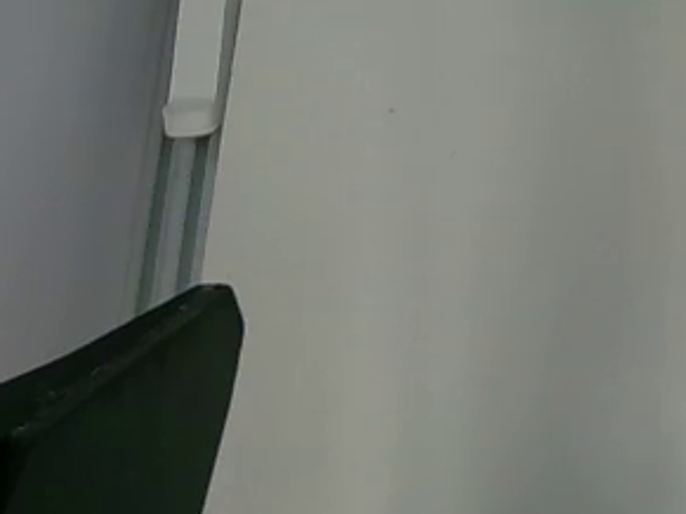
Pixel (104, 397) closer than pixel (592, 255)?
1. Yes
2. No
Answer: 1
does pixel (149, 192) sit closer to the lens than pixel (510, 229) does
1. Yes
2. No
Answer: 2
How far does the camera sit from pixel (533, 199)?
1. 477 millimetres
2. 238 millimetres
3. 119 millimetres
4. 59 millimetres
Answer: 1
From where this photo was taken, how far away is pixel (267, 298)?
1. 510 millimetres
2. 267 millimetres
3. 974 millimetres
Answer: 1
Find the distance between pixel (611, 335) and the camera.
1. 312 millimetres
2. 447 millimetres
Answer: 2
